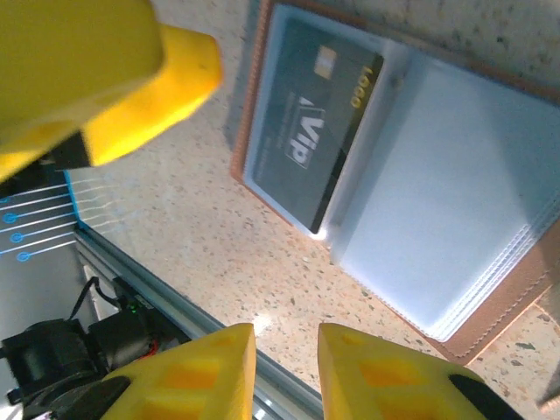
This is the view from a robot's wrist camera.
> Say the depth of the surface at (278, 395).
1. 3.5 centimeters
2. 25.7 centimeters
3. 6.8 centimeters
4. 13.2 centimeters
2. 25.7 centimeters
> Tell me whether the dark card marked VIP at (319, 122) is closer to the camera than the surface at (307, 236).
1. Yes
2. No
1. Yes
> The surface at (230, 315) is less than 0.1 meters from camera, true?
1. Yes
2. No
2. No
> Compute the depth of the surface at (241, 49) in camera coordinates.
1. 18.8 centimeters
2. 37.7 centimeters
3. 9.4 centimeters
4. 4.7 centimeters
1. 18.8 centimeters
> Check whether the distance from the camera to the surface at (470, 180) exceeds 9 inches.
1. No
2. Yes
1. No
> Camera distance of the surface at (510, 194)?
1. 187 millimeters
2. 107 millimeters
2. 107 millimeters
